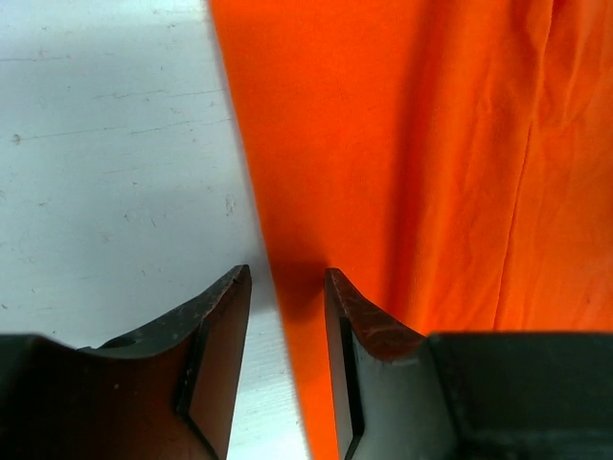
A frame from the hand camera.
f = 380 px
Q: what's the gap in depth from the spot at 524,116 to the spot at 594,294
A) 35 mm
B) 87 mm
C) 55 mm
D) 22 mm
A: C) 55 mm
Q: Identify the one closer to the camera: the spot at 566,95 or the spot at 24,230.
A) the spot at 24,230
B) the spot at 566,95
A: A) the spot at 24,230
Q: Can you estimate how far the spot at 24,230 is from the spot at 594,294?
A) 145 mm
B) 272 mm
A: B) 272 mm
